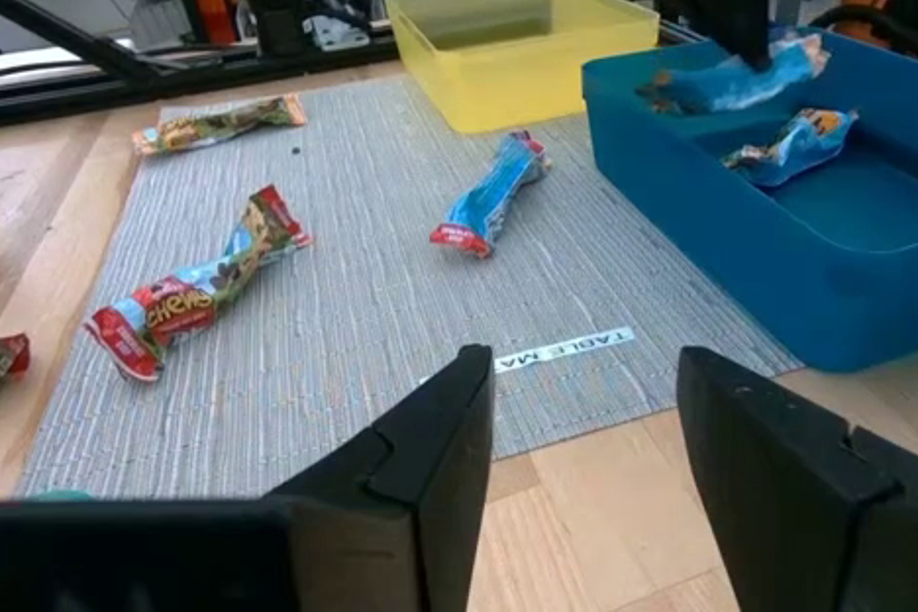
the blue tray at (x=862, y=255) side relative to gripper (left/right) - right
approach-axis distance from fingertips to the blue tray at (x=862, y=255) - 117mm
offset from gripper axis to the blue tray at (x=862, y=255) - 109mm to the right; 21mm down
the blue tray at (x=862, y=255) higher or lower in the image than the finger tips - higher
